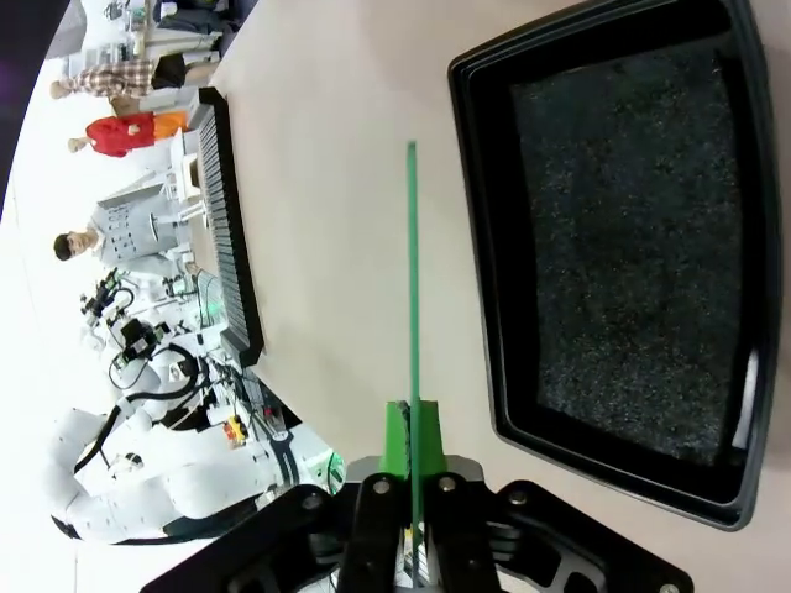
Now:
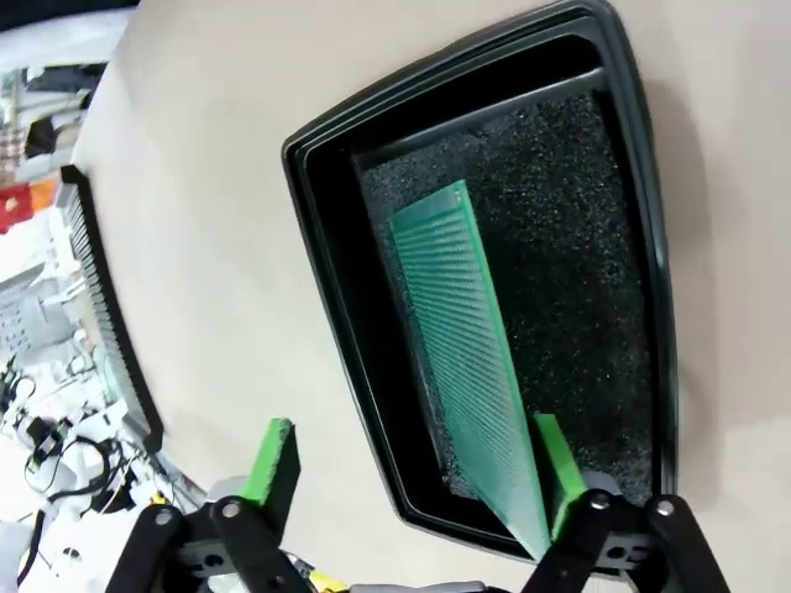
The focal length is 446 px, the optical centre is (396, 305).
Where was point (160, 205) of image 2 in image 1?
[304, 126]
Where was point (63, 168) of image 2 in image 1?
[201, 90]
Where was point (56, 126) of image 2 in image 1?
[186, 62]
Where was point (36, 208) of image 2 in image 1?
[157, 136]
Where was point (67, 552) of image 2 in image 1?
[129, 457]
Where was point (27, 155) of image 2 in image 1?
[154, 86]
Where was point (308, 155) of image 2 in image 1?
[472, 74]
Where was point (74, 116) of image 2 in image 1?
[205, 56]
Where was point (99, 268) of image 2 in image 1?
[227, 185]
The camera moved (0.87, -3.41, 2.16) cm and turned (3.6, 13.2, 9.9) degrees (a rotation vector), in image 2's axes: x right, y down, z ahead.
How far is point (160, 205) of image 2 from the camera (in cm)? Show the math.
Same point in image 1: (304, 126)
Lens distortion: too large to triangulate
Depth by eye ≈ 36.8 cm
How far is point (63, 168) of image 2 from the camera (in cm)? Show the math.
Same point in image 1: (201, 90)
Lens distortion: too large to triangulate
Depth by eye ≈ 52.3 cm
